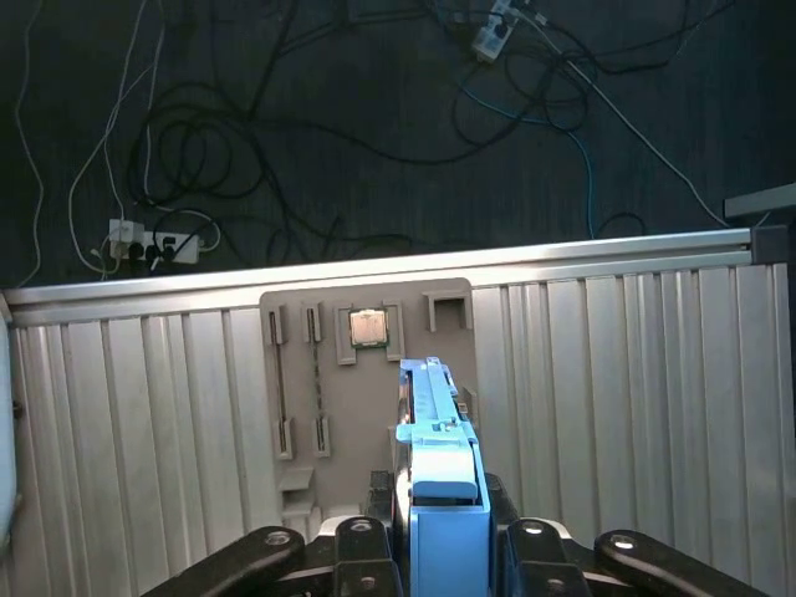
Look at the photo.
Width of the square metallic chip please. Around 3.4 cm
